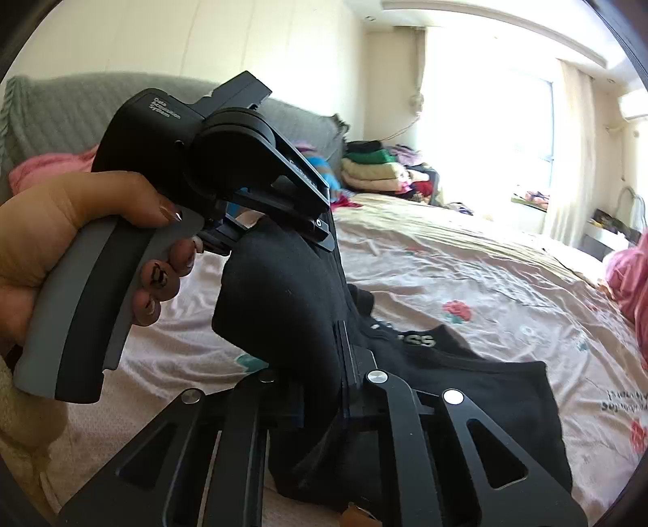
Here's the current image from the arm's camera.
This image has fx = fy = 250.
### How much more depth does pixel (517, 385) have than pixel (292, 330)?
11.4 cm.

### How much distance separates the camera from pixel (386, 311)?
36.4 cm.

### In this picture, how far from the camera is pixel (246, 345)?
7.9 cm.

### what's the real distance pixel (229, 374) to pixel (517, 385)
31.9 cm.

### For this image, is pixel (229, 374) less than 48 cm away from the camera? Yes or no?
Yes.

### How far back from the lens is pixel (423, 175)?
212.0 cm.

